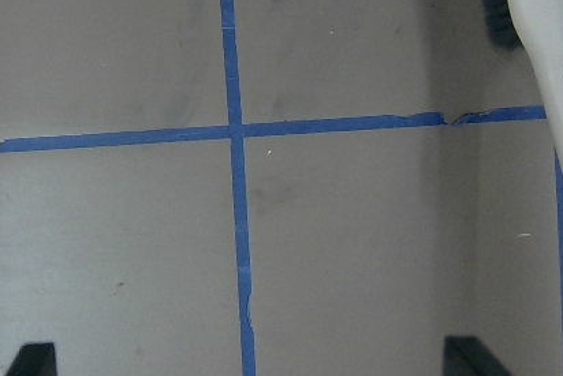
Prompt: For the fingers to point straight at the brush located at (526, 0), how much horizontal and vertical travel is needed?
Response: I'd say 0.201 m right and 0.115 m up.

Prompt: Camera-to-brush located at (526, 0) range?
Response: Close to 0.413 m.

